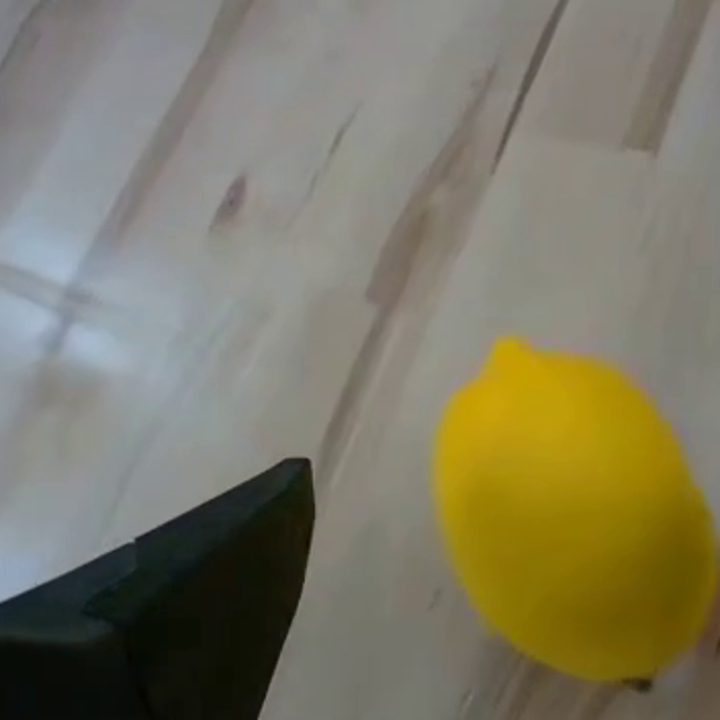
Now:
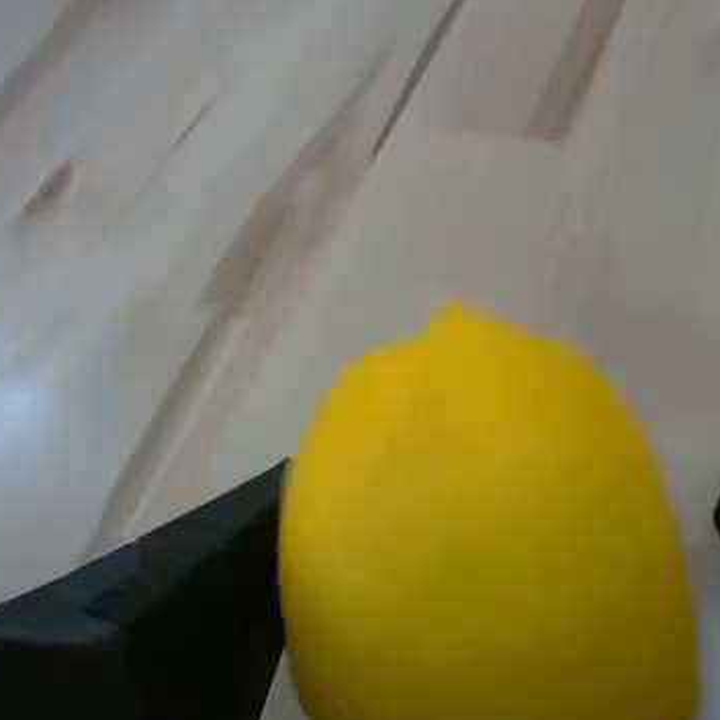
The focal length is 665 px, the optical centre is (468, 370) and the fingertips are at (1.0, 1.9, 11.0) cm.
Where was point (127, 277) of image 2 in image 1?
[305, 276]
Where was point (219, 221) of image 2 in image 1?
[372, 227]
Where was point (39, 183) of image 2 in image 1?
[224, 191]
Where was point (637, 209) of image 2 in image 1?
[714, 213]
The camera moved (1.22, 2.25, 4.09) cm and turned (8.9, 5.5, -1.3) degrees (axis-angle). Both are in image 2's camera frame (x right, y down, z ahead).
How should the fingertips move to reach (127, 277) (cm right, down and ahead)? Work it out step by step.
Same point in image 1: (305, 276)
Lens distortion: small
With the camera's turn undone = (305, 276) rotated by (-8.9, -5.5, 1.3) degrees = (239, 374)
Parallax in x = 239 - 127 = 112 px
Pixels from centre = 239 - 468 = -229 px
Depth = (focal length · move right - pixels from centre · move ahead) / parallax = (665 · 1.22 - (-229) · 4.09) / 112 = (811.3 - (-936.61)) / 112 = 1747.91 / 112 = 15.6 cm
Right of the camera = (x - centre x) · depth / focal length = (127 - 468) · 15.6 / 665 = -8.0 cm
Down from the camera = (y - centre y) · depth / focal length = (277 - 370) · 15.6 / 665 = -2.2 cm
From the fingertips = (right, down, depth) - fingertips = (-8.0, -2.2, 15.6) - (1.0, 1.9, 11.0) = (-9.0, -4.1, 4.6) cm
Is that point where the fingertips would close? no
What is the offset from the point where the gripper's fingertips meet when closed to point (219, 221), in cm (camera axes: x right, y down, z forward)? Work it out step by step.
Same point in image 1: (372, 227)
Lens distortion: small
With the camera's turn undone = (372, 227) rotated by (-8.9, -5.5, 1.3) degrees = (311, 328)
Parallax in y = 328 - 221 = 107 px
Pixels from centre = 328 - 370 = -42 px
Depth = (focal length · move down - pixels from centre · move ahead) / parallax = (665 · 2.25 - (-42) · 4.09) / 107 = (1496.25 - (-171.78)) / 107 = 1668.03 / 107 = 15.6 cm
Right of the camera = (x - centre x) · depth / focal length = (219 - 468) · 15.6 / 665 = -5.8 cm
Down from the camera = (y - centre y) · depth / focal length = (221 - 370) · 15.6 / 665 = -3.5 cm
From the fingertips = (right, down, depth) - fingertips = (-5.8, -3.5, 15.6) - (1.0, 1.9, 11.0) = (-6.8, -5.4, 4.6) cm
Is that point where the fingertips would close? no
